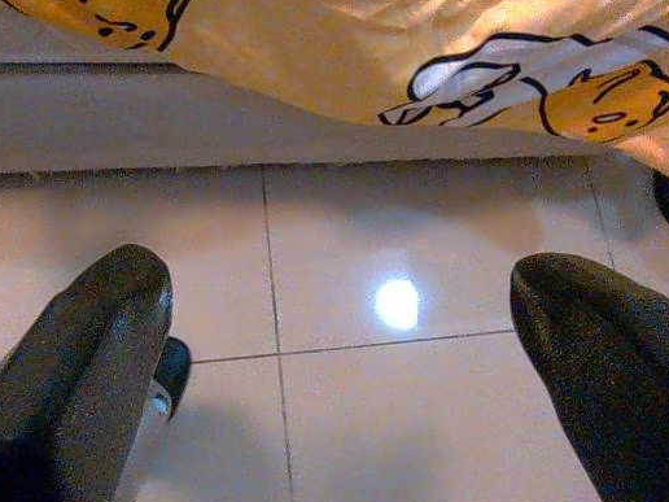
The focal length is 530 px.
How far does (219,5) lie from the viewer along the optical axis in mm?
335

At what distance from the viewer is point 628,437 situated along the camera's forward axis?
0.247 feet

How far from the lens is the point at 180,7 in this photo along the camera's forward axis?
33.9cm

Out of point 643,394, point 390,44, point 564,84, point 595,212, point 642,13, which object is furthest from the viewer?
point 595,212

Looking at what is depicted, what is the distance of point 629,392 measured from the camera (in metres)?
0.074

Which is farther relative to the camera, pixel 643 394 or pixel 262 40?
pixel 262 40

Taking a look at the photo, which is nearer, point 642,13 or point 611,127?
point 642,13

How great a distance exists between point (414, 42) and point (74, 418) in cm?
35.0

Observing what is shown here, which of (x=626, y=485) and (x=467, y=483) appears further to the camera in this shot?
(x=467, y=483)

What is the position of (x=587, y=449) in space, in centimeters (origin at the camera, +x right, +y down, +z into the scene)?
(3.9, 3.0, 8.5)

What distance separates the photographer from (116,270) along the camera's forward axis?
0.087 meters

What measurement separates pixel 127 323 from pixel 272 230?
2.005 ft

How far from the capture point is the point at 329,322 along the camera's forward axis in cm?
68.0

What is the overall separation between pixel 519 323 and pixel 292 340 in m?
0.577

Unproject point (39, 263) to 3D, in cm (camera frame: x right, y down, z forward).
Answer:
(-35.3, 1.6, 61.4)

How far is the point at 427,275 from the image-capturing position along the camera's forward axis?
71.9cm

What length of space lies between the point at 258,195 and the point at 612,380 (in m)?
0.639

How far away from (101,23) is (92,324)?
351 millimetres

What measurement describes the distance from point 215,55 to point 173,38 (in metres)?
0.033

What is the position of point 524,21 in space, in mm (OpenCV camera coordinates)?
(139, -168, 386)

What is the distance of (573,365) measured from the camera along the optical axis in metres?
0.087

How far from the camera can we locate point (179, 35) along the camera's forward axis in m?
0.364

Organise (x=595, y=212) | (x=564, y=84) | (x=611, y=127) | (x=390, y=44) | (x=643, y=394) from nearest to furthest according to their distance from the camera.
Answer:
(x=643, y=394) → (x=390, y=44) → (x=564, y=84) → (x=611, y=127) → (x=595, y=212)
